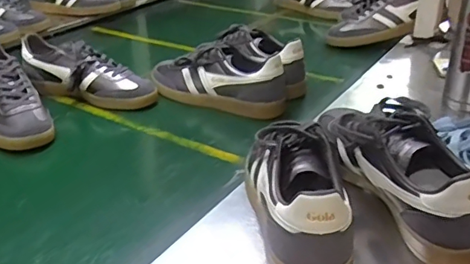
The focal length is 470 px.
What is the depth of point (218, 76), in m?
0.805
